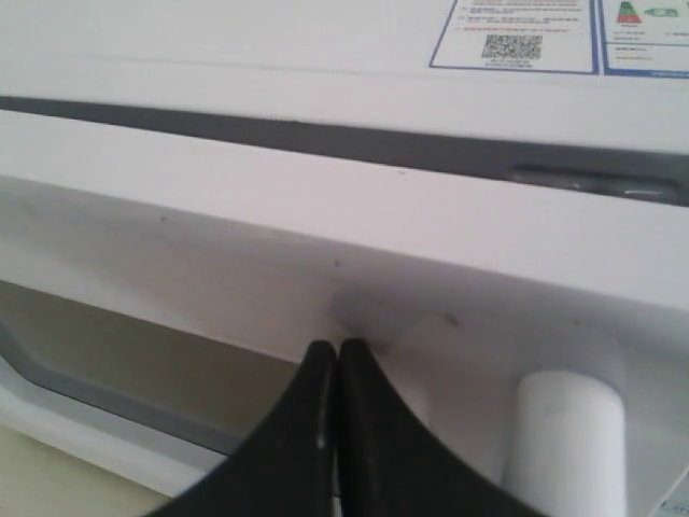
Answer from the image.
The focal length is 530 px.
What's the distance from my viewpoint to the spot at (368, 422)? ~3 inches
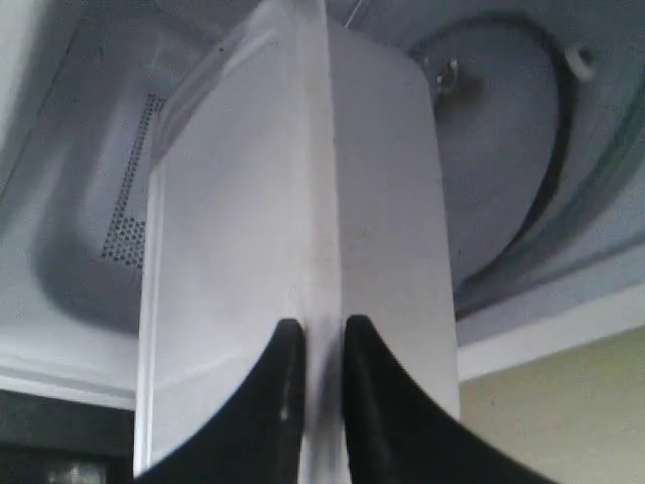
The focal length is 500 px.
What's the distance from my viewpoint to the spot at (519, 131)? ~8 inches
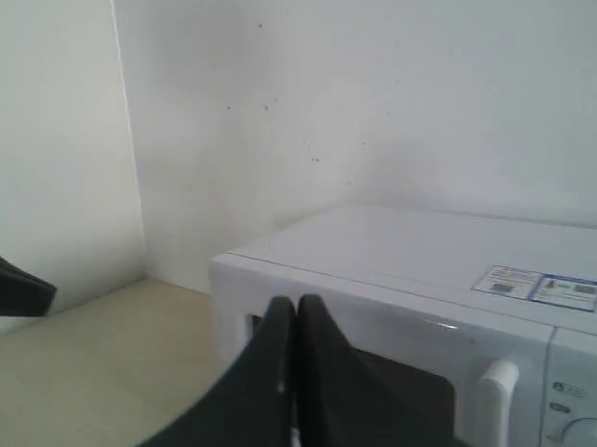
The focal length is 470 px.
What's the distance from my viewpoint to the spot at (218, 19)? ~32 inches
